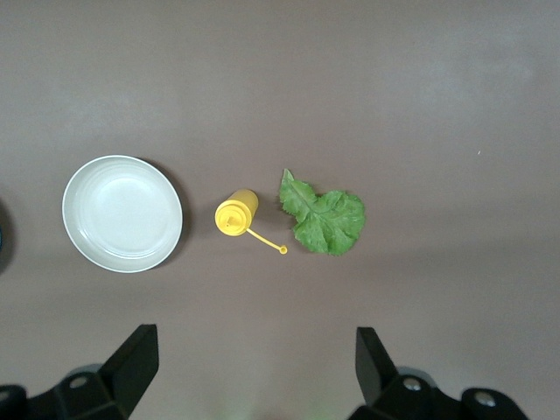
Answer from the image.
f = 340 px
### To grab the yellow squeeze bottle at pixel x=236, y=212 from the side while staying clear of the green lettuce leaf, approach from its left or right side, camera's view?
Left.

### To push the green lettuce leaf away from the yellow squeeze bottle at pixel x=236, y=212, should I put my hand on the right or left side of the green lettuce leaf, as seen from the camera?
Left.

